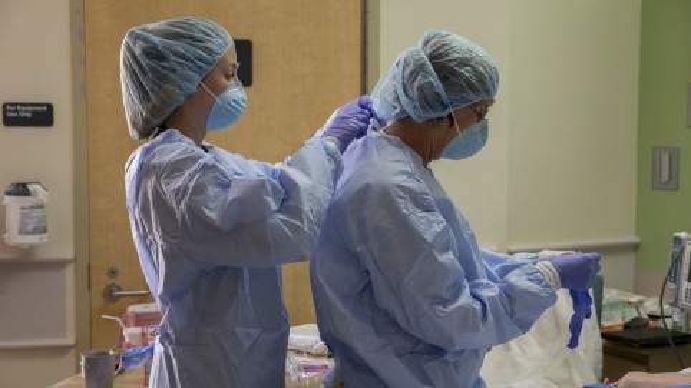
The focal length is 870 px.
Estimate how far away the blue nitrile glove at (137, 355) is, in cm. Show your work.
Edge pixels: (120, 362), (153, 352)
Physical size ≈ 8.8 cm
Apparent size = √((153 - 120)² + (362 - 352)²) = 34 px
Depth = focal length × physical size / apparent size = 870 × 8.8 / 34 = 225.2 cm
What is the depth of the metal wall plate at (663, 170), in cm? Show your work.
Edge pixels: (665, 146), (665, 190)
Physical size ≈ 19.4 cm
Apparent size = 190 - 146 = 44 px
Depth = focal length × physical size / apparent size = 870 × 19.4 / 44 = 383.6 cm
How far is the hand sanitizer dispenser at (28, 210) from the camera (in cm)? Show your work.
Edge pixels: (25, 182), (25, 246)
Physical size ≈ 22.5 cm
Apparent size = 246 - 182 = 64 px
Depth = focal length × physical size / apparent size = 870 × 22.5 / 64 = 305.9 cm
